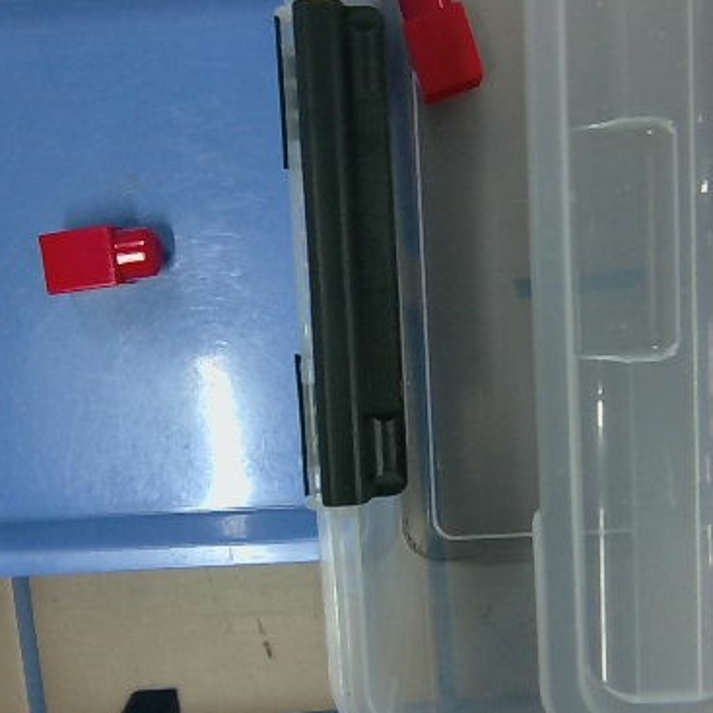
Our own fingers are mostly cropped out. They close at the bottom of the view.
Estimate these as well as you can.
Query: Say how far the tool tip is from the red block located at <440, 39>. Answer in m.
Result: around 0.356 m
